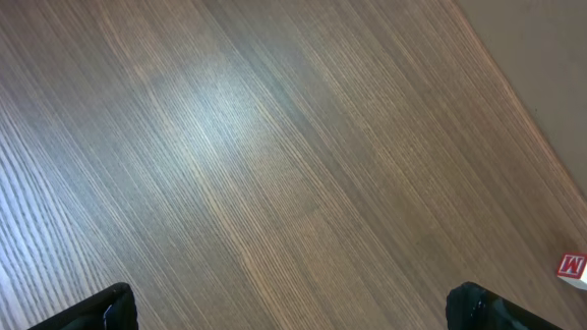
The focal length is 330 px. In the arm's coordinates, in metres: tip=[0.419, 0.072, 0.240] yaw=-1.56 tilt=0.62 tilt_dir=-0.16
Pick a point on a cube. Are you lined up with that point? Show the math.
Cube: at (583, 270)
Going straight down, the gripper lands at: (265, 253)
Error right in the picture ~ 0.338 m
Error up in the picture ~ -0.015 m
Picture right, in the arm's axes = (cos(yaw), sin(yaw)) = (cos(-1.56), sin(-1.56)) = (0.011, -1.000)
Picture up, in the arm's axes = (-sin(yaw), cos(yaw)) = (1.000, 0.011)
Move = error right * picture right + error up * picture up = 0.338 * (0.011, -1.000) + (-0.015) * (1.000, 0.011) = (-0.011, -0.338) m
Target = tip + move = (0.419, 0.072) + (-0.011, -0.338) = (0.408, -0.266) m
Distance to move = sqrt((-0.011)**2 + (-0.338)**2) = 0.338 m
Lined up (within 0.02 m)? 0.338 >= 0.02, so no
